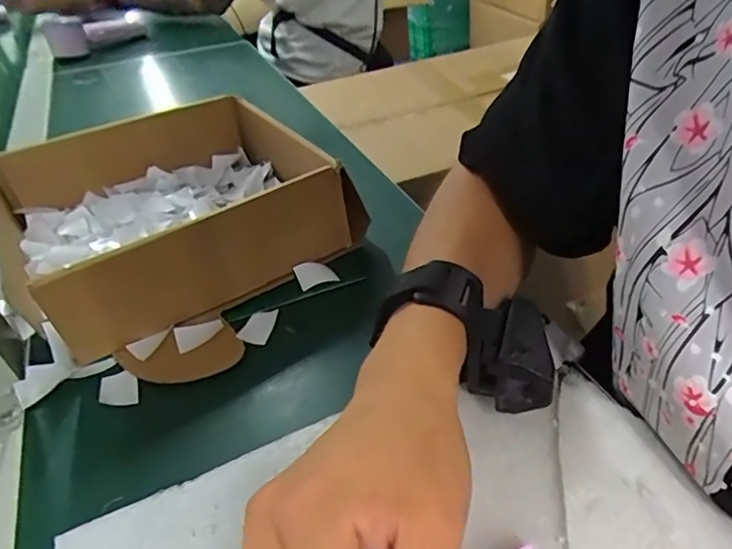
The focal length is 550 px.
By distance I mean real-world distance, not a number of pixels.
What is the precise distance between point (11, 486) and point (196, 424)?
0.090 metres

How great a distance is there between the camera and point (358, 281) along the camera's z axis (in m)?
0.401

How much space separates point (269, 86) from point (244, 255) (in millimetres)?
815

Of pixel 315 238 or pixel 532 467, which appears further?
pixel 315 238

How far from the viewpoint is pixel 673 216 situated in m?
0.216

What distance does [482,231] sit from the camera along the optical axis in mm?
325

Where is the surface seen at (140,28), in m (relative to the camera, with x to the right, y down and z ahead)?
(-0.397, -0.439, 1.033)

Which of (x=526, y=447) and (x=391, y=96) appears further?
(x=391, y=96)

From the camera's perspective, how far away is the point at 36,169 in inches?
19.67

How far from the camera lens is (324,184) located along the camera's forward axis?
1.282 ft

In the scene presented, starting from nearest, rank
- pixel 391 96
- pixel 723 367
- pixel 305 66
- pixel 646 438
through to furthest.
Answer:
1. pixel 723 367
2. pixel 646 438
3. pixel 391 96
4. pixel 305 66

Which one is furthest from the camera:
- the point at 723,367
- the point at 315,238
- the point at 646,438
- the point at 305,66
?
the point at 305,66

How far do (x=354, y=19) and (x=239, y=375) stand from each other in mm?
1046

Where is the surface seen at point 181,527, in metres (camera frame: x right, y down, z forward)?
(-0.083, 0.116, 0.261)

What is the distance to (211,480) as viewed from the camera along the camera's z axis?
27.8cm

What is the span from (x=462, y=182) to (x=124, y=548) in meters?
0.273

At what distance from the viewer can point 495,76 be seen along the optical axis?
0.906m

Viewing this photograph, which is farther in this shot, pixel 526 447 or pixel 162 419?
pixel 162 419

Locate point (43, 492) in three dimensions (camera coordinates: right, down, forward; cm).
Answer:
(-16.0, 11.0, 29.6)

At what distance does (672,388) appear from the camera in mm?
223

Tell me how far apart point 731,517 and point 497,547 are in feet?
0.336

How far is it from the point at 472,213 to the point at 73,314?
0.793ft

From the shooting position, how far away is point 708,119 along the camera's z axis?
0.204 metres
